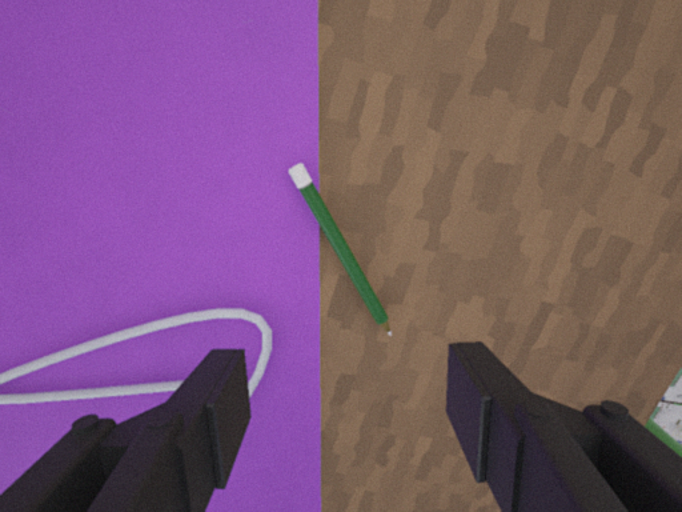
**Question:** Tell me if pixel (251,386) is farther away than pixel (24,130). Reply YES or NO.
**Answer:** YES

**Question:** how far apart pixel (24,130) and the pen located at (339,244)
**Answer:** 0.175 metres

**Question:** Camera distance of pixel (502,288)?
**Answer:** 0.235 metres

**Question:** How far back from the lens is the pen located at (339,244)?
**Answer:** 0.210 metres

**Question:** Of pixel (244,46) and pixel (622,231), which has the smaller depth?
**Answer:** pixel (244,46)

